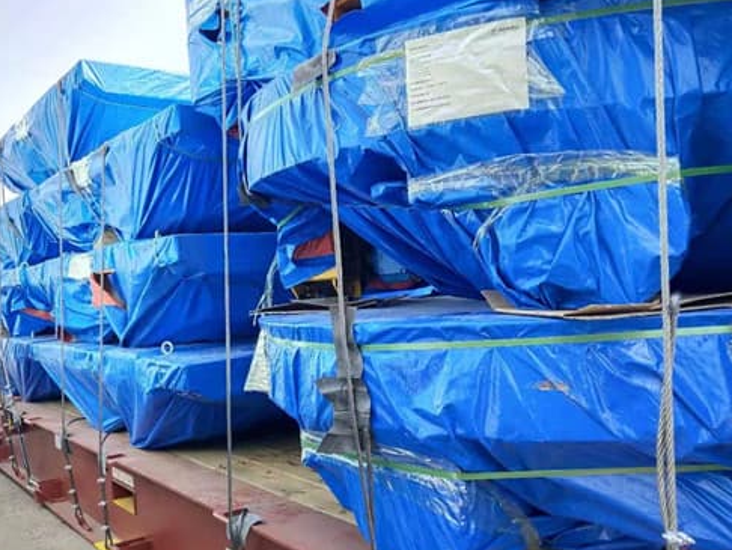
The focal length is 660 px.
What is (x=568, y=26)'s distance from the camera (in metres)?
1.46

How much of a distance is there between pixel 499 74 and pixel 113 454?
2981 mm

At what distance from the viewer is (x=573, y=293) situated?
1486 millimetres

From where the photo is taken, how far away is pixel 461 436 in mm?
1493

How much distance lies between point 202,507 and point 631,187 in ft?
6.59

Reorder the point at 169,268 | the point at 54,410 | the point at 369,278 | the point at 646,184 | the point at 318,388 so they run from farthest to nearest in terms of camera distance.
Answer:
the point at 54,410, the point at 169,268, the point at 369,278, the point at 318,388, the point at 646,184

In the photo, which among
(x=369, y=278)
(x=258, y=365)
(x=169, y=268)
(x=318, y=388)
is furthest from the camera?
(x=169, y=268)

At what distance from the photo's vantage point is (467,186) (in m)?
1.58

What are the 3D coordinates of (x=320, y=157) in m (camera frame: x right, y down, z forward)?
(-0.13, -0.32, 1.80)

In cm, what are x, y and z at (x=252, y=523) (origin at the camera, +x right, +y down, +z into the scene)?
(-39, 86, 228)

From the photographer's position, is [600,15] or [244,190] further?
[244,190]

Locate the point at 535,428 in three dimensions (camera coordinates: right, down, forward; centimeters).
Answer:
(36, 32, 142)

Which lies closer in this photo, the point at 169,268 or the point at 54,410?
the point at 169,268

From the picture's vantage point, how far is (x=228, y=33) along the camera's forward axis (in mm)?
2428

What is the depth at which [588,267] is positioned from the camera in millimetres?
1454

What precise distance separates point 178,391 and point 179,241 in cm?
76

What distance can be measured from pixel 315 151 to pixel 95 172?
2577mm

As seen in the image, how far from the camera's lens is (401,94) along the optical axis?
1.61m

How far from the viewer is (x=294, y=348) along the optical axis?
1834mm

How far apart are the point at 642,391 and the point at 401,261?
0.78 metres

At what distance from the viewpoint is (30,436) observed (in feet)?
16.6

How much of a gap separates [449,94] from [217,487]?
6.56ft

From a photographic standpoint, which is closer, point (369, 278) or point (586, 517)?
point (586, 517)
